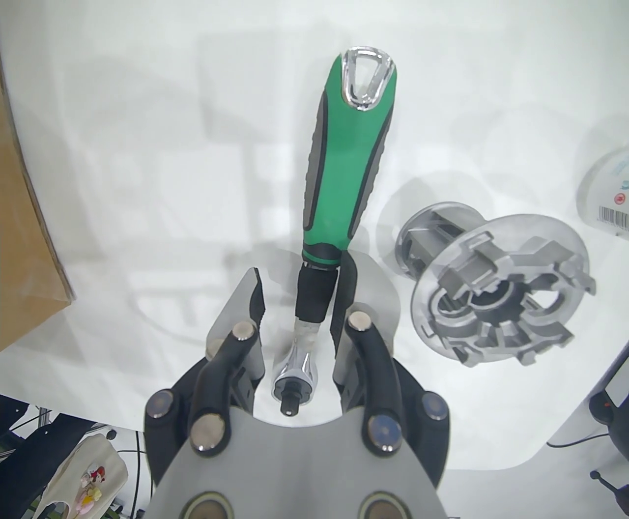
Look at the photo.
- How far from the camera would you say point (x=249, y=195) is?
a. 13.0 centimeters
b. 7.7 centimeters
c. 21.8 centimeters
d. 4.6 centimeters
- a
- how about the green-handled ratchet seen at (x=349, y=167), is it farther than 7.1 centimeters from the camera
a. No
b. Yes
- b
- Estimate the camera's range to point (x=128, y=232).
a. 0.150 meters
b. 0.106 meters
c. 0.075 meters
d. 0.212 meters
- a
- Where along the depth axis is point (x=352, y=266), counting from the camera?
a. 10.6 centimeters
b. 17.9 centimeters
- a
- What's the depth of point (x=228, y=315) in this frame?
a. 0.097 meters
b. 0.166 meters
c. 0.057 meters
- a
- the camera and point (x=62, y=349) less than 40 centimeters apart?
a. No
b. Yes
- b
